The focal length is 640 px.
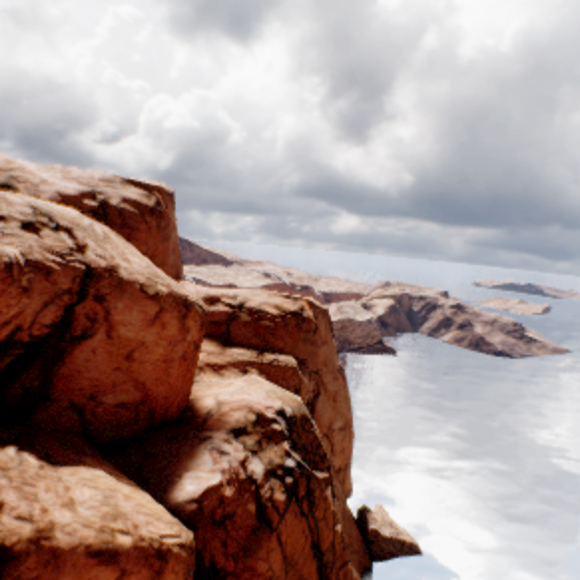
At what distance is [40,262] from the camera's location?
31207 millimetres

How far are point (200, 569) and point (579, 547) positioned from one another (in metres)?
41.9

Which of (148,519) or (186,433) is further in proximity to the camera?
(186,433)

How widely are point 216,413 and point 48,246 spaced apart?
1318cm

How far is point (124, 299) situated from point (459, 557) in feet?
121

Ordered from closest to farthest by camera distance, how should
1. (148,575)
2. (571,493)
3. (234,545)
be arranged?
(148,575) < (234,545) < (571,493)

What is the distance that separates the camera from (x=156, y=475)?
32298 millimetres

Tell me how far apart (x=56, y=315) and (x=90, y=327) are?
2350mm

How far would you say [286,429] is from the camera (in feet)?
124

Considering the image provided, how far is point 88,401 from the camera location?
3363 cm

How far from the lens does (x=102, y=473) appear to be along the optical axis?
2738 centimetres

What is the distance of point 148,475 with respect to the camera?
32536mm

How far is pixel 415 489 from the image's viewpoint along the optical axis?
216 feet

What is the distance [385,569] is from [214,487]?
84.5 feet

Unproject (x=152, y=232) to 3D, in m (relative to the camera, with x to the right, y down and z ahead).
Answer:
(-9.15, -3.59, 42.96)

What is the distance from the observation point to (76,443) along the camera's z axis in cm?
2885

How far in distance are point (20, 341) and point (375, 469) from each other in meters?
49.2

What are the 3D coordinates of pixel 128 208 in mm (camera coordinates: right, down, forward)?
(-10607, -5102, 42630)

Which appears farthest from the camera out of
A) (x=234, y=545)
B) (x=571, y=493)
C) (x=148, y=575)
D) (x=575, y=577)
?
(x=571, y=493)

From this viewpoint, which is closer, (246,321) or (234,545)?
(234,545)

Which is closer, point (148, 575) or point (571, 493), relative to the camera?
point (148, 575)

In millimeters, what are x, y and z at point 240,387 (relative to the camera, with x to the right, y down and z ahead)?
(-3235, 6460, 40602)

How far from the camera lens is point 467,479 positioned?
6985 cm
